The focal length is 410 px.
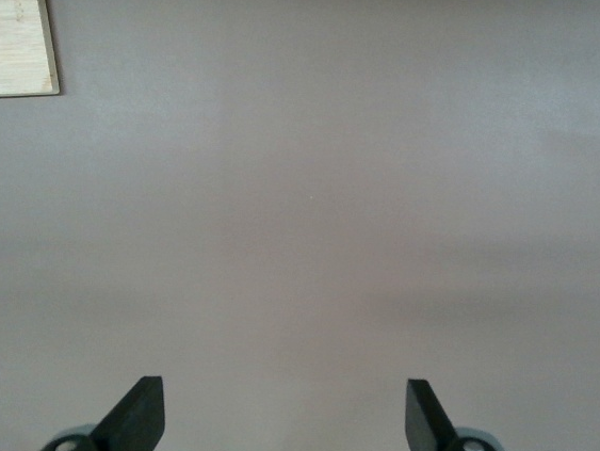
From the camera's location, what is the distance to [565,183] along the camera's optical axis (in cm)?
57.3

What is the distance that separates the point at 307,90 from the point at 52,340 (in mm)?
539

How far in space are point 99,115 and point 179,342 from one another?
349mm

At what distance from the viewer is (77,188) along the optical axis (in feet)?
1.969

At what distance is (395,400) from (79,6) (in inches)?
28.43

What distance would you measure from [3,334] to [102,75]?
16.64 inches

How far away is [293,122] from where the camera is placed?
0.573m

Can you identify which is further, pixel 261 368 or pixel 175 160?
pixel 261 368

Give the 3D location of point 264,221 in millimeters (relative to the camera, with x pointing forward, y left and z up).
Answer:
(599, 50, 6)

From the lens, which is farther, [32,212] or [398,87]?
[32,212]

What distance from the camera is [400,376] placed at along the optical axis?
2.079 ft

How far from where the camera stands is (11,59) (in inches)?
22.09

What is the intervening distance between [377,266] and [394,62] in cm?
28.4

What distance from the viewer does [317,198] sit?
1.936 ft

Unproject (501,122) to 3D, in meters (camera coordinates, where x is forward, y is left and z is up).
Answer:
(0.562, -0.279, 0.143)

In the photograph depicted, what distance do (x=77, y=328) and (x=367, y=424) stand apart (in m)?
0.479

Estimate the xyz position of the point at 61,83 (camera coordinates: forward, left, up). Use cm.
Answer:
(57.5, 32.4, 19.3)

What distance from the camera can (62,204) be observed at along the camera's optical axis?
1.985 feet

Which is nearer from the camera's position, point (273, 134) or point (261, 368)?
point (273, 134)

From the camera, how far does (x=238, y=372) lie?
642mm

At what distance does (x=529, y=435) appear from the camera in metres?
0.644
